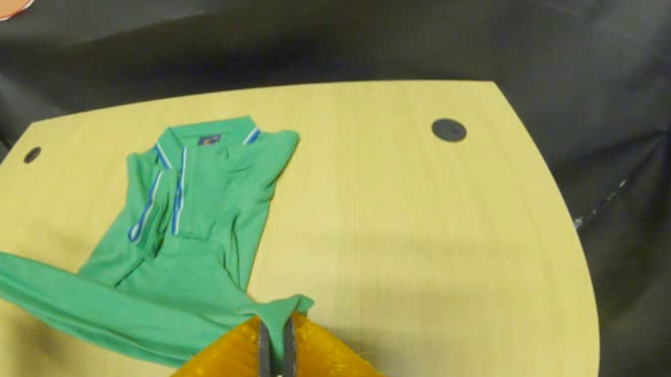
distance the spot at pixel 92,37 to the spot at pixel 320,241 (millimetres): 632
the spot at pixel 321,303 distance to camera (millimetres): 318
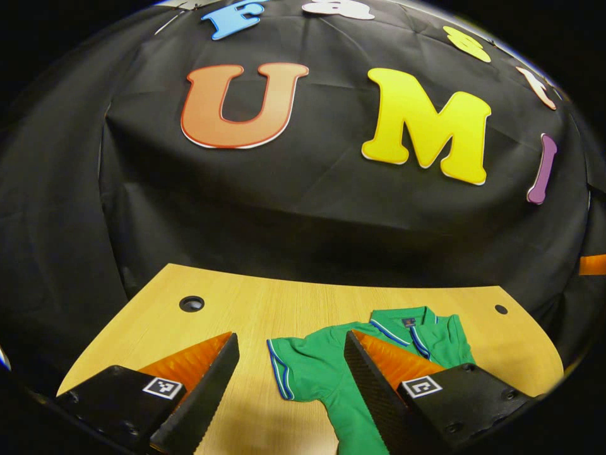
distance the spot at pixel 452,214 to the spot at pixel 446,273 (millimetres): 257
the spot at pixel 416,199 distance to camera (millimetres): 493
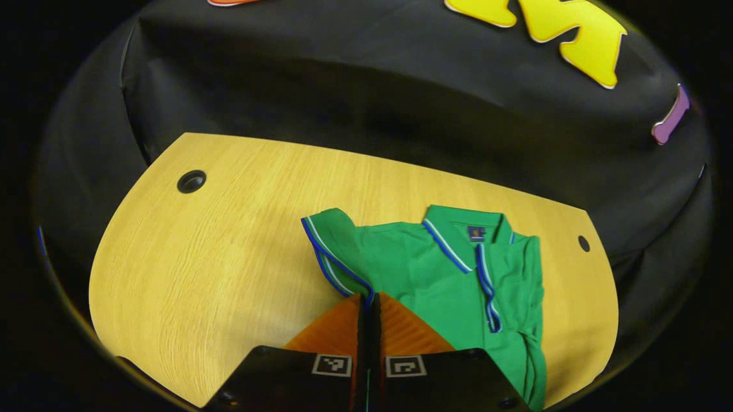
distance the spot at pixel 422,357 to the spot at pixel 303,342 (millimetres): 52
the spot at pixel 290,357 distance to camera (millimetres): 54
